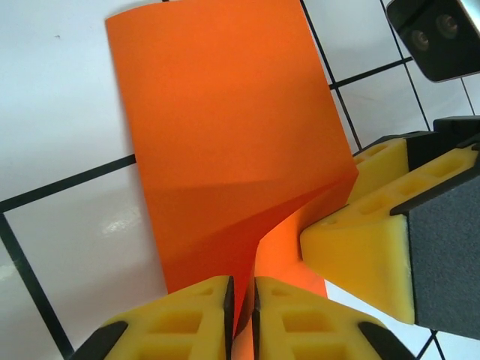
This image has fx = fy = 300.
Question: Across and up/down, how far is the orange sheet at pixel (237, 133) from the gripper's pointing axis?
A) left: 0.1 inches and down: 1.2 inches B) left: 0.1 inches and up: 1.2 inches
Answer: B

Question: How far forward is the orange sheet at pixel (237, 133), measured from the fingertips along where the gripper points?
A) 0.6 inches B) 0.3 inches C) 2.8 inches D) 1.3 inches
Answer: C

